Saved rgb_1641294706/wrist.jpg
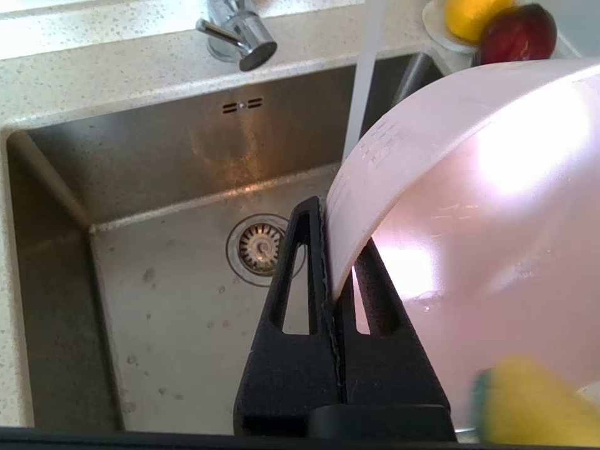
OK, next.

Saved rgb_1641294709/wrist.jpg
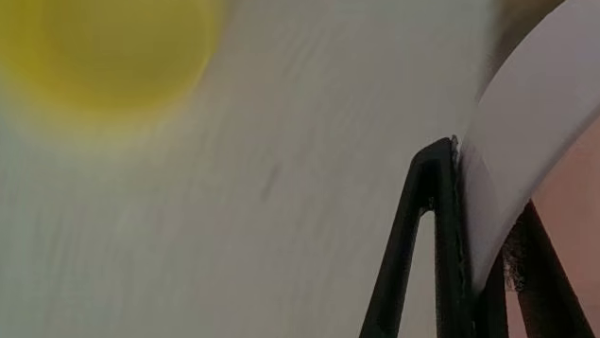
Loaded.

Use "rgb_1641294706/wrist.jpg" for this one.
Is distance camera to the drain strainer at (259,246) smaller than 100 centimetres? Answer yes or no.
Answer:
yes
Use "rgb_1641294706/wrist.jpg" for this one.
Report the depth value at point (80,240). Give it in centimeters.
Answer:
49.8 centimetres
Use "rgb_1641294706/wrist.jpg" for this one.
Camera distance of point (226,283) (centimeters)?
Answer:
56.3 centimetres
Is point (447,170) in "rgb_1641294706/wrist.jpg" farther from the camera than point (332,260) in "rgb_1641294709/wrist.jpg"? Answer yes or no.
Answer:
no
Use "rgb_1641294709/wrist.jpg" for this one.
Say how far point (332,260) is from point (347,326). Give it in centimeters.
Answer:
4.1 centimetres
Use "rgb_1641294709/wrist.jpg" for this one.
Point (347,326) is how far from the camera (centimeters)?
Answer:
36.8 centimetres
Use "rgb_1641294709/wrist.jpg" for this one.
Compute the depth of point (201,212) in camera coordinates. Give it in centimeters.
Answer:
37.1 centimetres
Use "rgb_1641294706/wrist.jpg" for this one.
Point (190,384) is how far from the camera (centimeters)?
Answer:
49.4 centimetres
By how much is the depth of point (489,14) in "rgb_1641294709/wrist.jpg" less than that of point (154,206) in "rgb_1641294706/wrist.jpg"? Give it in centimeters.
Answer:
17.0 centimetres
